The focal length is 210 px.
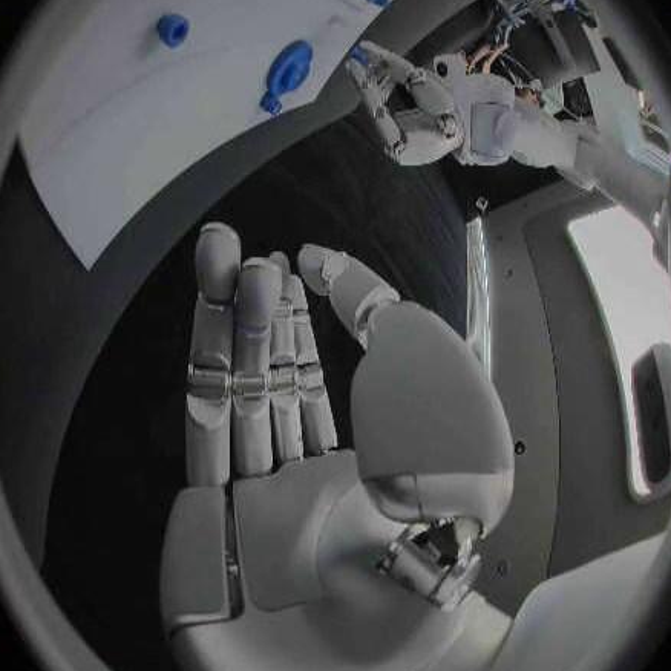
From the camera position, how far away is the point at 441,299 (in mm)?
1437

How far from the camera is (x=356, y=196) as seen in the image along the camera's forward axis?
3.337 ft

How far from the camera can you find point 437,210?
66.12 inches

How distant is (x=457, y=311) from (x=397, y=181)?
39.33 inches

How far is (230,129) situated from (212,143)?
0.089ft

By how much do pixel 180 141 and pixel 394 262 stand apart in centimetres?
112.7

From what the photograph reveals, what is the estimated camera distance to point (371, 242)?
3.371ft

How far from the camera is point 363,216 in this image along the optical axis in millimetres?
1028

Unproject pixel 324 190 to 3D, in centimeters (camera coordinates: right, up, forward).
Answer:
(-5.5, 55.3, 89.1)

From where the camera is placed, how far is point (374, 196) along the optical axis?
111.3cm

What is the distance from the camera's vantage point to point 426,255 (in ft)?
4.54

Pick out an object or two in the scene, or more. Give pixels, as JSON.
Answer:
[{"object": "disc", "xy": [290, 71]}]

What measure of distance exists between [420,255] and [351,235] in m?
0.64

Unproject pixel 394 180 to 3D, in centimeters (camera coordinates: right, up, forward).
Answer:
(42.6, 90.0, 129.3)

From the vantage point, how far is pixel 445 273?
154.6 centimetres
